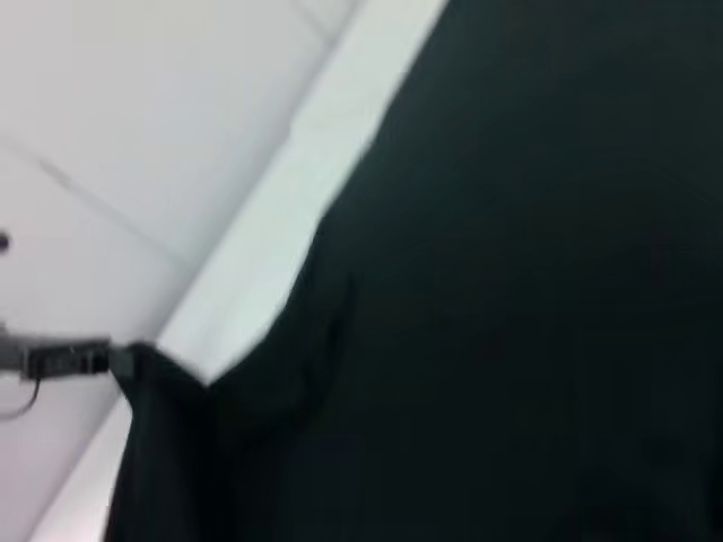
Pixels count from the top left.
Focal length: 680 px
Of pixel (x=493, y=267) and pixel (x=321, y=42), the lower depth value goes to pixel (x=493, y=267).
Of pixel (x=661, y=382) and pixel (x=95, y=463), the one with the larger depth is pixel (x=95, y=463).
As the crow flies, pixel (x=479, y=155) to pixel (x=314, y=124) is 0.446 m.
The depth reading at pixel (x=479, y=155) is 0.553 m.
